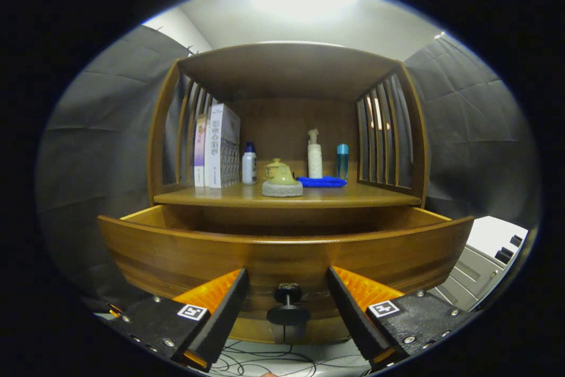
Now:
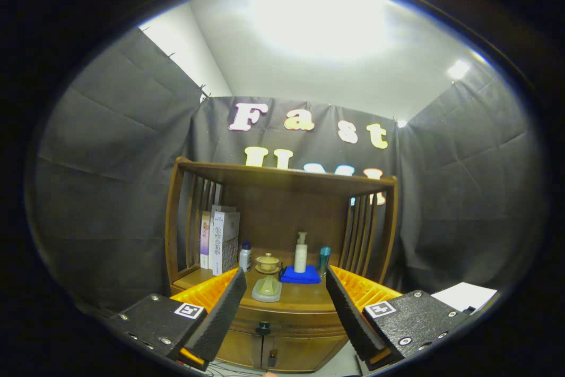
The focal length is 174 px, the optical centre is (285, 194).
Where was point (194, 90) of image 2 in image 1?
[181, 50]
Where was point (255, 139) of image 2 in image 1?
hidden
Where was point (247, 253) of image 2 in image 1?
[251, 156]
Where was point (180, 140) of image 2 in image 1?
hidden
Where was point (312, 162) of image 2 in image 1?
hidden
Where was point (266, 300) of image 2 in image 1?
[282, 193]
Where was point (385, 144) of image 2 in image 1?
hidden
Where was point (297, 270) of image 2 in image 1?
[313, 175]
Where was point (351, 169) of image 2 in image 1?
hidden
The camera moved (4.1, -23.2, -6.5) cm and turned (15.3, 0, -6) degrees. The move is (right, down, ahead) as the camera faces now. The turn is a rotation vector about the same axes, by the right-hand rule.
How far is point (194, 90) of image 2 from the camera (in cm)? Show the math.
Same point in image 1: (181, 50)
Lens distortion: too large to triangulate
Estimated depth ≈ 115.8 cm
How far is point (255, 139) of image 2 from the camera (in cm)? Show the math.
Same point in image 1: hidden, so can't triangulate
Estimated depth ≈ 120.9 cm
